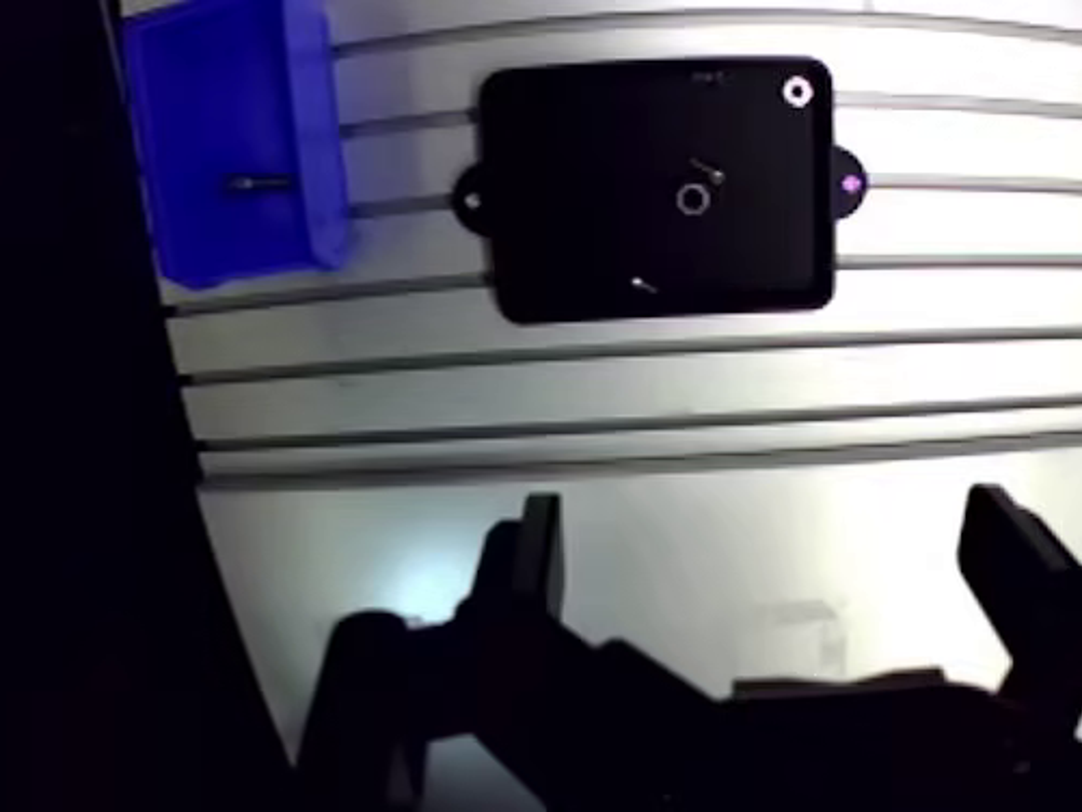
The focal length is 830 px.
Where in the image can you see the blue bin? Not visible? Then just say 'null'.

(217, 111)

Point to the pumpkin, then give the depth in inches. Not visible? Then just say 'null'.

null

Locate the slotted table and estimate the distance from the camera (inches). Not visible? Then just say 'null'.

(789, 389), 20.5 inches

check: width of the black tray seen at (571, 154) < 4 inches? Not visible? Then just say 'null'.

No

